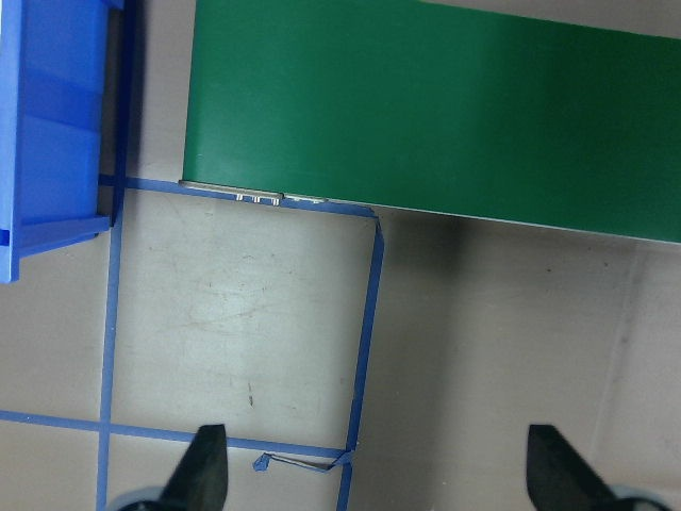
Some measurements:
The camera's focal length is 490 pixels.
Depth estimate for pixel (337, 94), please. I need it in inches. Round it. Estimated at 14 in.
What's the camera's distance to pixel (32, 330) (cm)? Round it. Roughly 46 cm from the viewpoint.
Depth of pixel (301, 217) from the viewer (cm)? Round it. Looks like 45 cm.
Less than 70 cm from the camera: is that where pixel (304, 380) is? Yes
